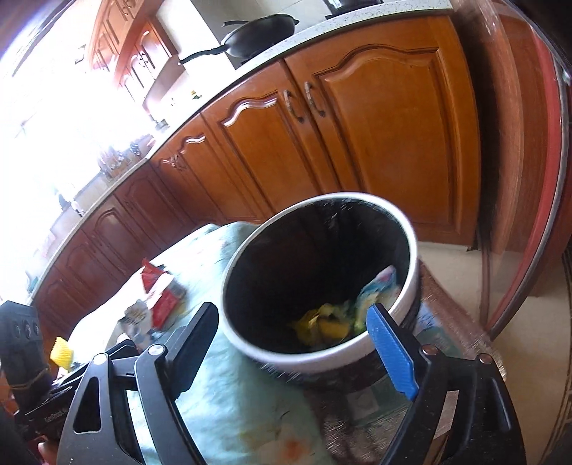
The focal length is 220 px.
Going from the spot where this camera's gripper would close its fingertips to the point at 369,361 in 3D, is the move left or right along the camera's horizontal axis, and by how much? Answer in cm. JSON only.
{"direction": "right", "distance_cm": 6.1}

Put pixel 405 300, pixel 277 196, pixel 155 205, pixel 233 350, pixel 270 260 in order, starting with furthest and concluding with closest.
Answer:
pixel 155 205 → pixel 277 196 → pixel 270 260 → pixel 233 350 → pixel 405 300

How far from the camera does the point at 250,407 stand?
0.488 feet

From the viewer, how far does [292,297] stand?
1.000 ft

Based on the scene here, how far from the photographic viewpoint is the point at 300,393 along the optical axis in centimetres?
20.4

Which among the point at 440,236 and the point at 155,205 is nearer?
the point at 440,236

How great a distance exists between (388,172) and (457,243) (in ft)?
1.153

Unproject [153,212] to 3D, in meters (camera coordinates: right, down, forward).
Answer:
(-1.003, -0.241, 1.373)

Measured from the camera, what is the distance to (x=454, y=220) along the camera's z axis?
54.5cm

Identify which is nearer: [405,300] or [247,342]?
[405,300]

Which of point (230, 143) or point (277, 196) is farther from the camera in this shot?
point (277, 196)

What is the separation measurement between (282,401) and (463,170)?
632 mm

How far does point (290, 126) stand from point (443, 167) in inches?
18.16

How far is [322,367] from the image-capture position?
140 millimetres

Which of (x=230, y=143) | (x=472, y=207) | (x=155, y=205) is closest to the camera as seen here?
(x=472, y=207)

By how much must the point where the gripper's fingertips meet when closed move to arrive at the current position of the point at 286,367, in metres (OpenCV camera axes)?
(-0.004, 0.053, 0.015)

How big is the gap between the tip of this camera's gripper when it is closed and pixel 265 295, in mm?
151

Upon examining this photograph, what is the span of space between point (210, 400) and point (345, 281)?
0.761 feet

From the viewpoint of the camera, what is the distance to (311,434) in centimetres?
16.5

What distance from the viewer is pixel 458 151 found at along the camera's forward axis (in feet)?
1.309

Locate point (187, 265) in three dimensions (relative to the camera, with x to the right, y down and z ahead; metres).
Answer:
(-0.182, 0.036, 0.358)

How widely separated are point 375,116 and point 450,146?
21.0 cm

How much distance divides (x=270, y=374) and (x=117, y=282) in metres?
1.609

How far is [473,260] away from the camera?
0.563 m

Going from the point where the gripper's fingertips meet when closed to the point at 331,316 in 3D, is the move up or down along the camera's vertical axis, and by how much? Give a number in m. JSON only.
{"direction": "down", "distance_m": 0.033}

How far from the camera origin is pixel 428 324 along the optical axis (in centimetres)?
30.8

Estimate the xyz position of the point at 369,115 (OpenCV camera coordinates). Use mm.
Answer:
(201, -333, 469)
